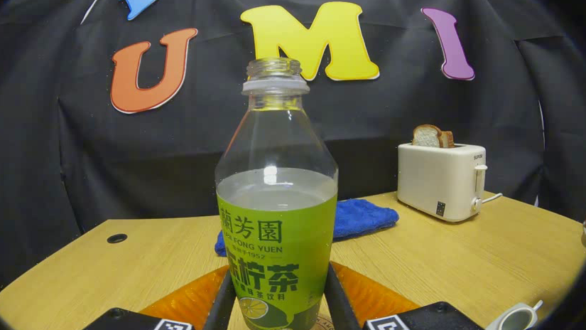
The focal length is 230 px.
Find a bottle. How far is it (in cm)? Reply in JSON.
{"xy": [278, 174], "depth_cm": 9.0}
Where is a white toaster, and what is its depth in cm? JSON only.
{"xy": [442, 173], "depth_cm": 31.6}
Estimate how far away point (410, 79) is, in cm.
47.6
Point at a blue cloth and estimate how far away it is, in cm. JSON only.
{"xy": [363, 217], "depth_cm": 36.9}
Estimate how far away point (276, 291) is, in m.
0.096
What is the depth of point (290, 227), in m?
0.088
